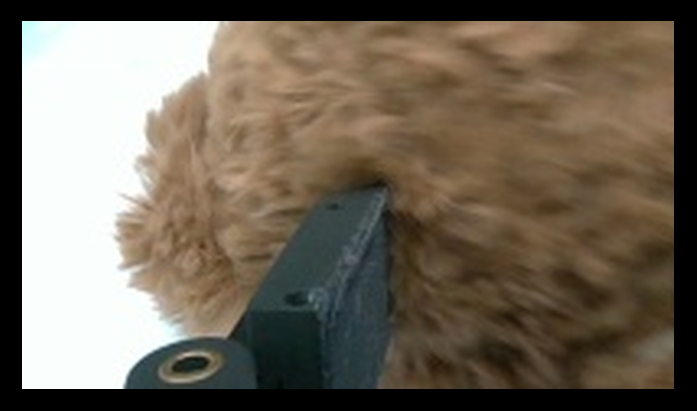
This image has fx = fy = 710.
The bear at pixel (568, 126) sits 0.091 meters from the camera.
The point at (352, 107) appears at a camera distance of 0.093 meters.
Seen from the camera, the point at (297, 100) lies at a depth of 0.097 meters.
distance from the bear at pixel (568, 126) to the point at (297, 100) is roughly 0.036 meters
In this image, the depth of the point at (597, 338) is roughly 0.089 meters.
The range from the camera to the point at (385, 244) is 0.089 meters.
